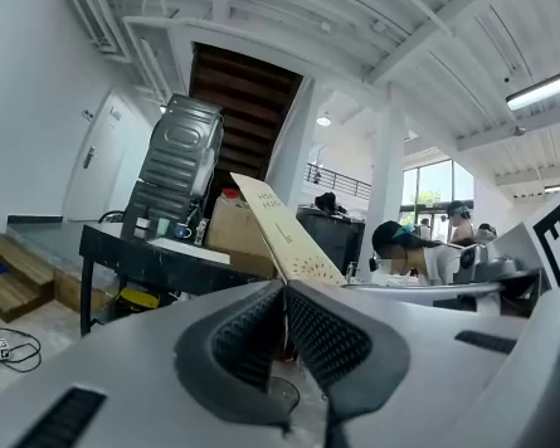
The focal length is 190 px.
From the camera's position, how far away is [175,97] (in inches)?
51.73

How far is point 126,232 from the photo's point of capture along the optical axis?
2.764 feet

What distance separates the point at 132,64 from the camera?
168.9 centimetres

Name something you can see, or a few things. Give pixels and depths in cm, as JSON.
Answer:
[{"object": "packet", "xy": [281, 232], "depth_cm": 16.1}]

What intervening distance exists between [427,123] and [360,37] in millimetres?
1406

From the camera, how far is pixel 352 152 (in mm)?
3466

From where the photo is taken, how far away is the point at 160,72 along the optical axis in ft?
5.729

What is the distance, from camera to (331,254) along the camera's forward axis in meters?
1.843

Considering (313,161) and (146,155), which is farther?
(313,161)

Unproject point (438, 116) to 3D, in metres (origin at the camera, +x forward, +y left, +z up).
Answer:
(1.820, -2.154, 1.356)

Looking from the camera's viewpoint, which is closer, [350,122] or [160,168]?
[160,168]

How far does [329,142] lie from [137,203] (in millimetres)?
3193

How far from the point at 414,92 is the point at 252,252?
249.1cm

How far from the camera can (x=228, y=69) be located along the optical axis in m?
1.697

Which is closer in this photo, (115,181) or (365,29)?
(365,29)

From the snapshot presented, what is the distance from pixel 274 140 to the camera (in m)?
2.463

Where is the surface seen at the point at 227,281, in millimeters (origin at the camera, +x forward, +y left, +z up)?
(817, 228, -253)

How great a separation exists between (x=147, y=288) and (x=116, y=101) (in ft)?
9.355
